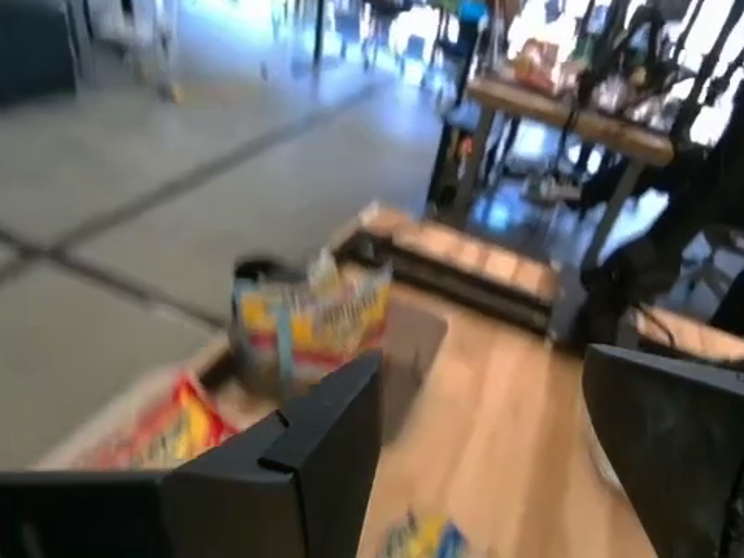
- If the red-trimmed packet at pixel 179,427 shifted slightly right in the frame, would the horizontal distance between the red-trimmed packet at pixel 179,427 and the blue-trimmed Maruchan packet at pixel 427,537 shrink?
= yes
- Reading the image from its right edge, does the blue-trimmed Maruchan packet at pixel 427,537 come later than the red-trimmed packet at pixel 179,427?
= no
